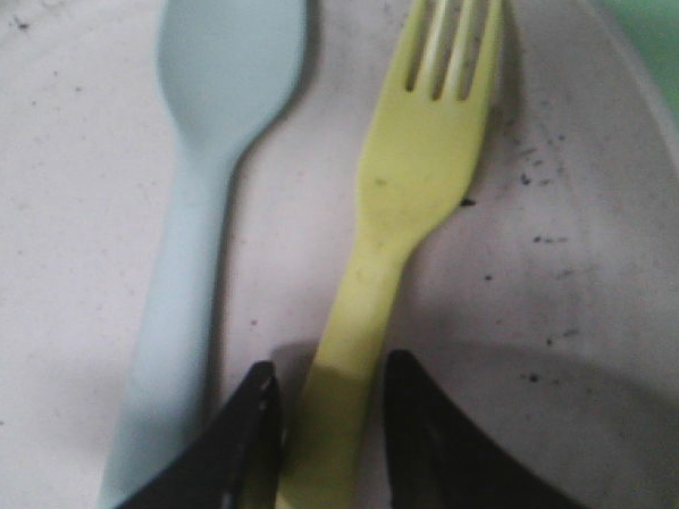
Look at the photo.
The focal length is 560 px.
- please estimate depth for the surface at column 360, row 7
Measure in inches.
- Approximately 4.6 inches
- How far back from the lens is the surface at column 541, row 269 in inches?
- Approximately 4.7 inches
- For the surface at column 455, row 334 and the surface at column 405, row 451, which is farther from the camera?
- The surface at column 455, row 334
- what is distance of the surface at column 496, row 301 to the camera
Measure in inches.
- Approximately 4.8 inches
